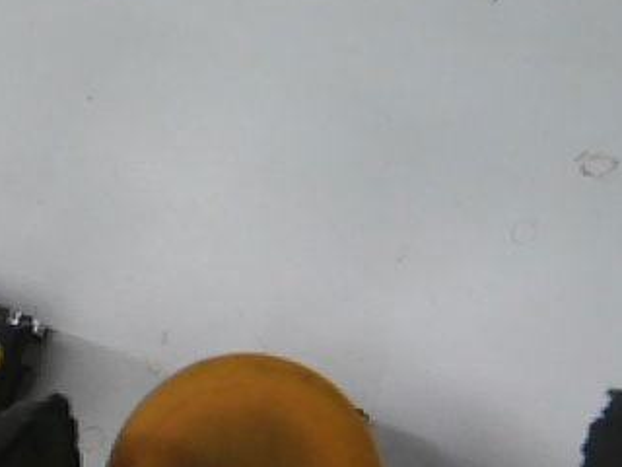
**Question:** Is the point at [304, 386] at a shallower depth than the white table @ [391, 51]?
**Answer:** yes

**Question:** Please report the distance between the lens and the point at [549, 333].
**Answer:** ~20.9 cm

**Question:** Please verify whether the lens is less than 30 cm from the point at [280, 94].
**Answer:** yes

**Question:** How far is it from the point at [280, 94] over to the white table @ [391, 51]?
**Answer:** ~2.9 cm

